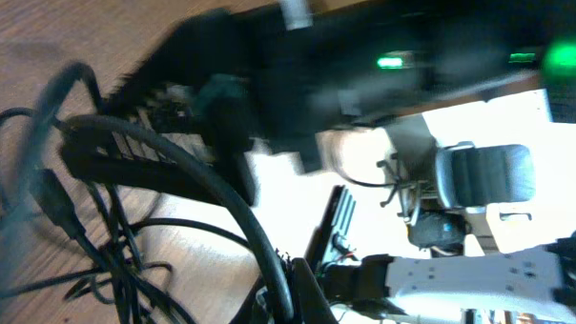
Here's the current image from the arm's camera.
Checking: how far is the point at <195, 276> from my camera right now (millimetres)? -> 385 millimetres.
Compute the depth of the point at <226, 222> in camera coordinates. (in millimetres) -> 432 millimetres.
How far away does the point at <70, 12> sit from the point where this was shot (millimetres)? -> 323 millimetres.
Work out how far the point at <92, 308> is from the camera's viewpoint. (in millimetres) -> 299 millimetres.
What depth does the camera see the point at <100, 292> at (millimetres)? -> 305 millimetres.
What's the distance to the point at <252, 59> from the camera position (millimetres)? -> 110 millimetres.
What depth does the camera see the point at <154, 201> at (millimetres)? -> 360 millimetres.
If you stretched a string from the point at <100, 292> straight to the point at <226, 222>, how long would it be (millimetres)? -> 167 millimetres.
